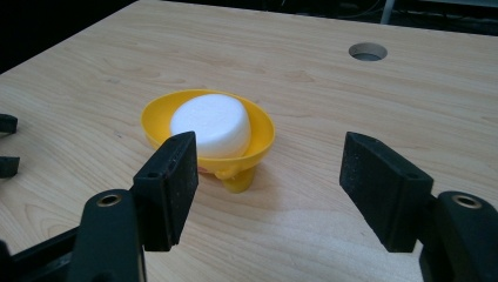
[request] teleop here, will the round white soap-like puck seen at 212,114 fit between the pads at 9 cm open? (yes/no)
[reply] Yes.
[request] How far from the camera would you say the round white soap-like puck seen at 212,114 is? Tell me briefly.
[reply] 20.8 cm, roughly.
[request] I'm wondering how far the yellow bowl seen at 234,169 is from the round white soap-like puck seen at 212,114. Answer in a sentence.
[reply] I'd say 4.9 cm.
[request] From this vantage point, how far off is the yellow bowl seen at 234,169? Tell me briefly.
[reply] About 19.4 cm from the camera.
